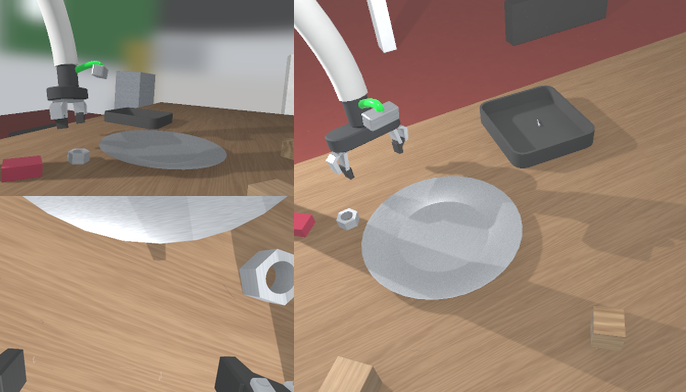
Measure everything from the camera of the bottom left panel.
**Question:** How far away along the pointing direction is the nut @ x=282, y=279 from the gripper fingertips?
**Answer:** 5.0 centimeters

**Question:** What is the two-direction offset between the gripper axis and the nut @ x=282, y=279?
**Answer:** right: 11.1 centimeters, up: 3.6 centimeters

